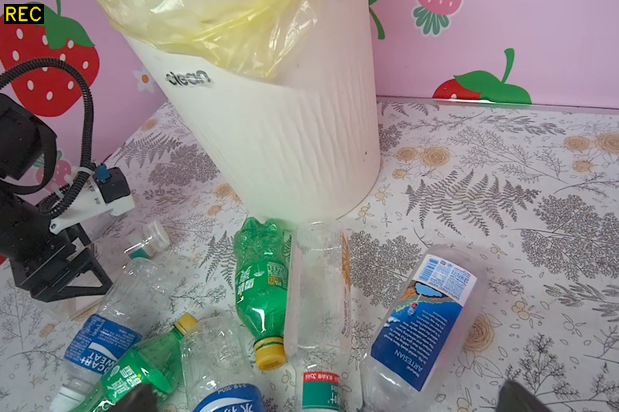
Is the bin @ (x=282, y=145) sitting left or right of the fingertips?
left
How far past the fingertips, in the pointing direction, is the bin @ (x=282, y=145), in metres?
about 0.286 meters
